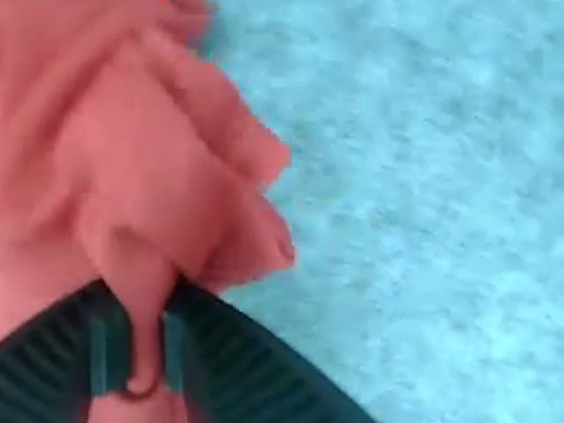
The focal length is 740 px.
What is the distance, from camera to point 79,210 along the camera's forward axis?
0.441 feet

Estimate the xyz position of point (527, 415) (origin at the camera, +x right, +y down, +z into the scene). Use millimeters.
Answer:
(60, 50, 197)

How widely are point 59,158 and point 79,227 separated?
13mm

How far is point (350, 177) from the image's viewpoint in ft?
0.558

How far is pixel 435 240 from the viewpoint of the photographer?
6.99 inches

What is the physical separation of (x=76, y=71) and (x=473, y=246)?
0.100m

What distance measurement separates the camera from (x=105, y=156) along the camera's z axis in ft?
0.429

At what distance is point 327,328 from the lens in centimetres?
18.4

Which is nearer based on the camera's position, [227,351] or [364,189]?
[227,351]

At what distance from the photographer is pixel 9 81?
0.131 metres

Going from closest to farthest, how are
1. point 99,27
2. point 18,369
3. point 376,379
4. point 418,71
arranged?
point 18,369
point 99,27
point 418,71
point 376,379

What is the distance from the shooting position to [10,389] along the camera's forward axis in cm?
9.8

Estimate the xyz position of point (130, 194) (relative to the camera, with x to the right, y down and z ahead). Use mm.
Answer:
(-27, -3, 131)

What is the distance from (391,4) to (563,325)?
0.088m

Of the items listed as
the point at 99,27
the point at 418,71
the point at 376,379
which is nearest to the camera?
the point at 99,27

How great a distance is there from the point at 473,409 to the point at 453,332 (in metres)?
0.022

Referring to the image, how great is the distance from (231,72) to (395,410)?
95mm

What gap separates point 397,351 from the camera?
0.615 feet

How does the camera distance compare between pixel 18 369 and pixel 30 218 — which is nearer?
pixel 18 369

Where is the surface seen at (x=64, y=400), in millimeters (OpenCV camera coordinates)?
(-30, 26, 100)

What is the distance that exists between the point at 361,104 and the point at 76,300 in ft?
0.255

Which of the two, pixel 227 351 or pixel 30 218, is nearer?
pixel 227 351

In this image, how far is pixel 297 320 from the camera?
0.598ft
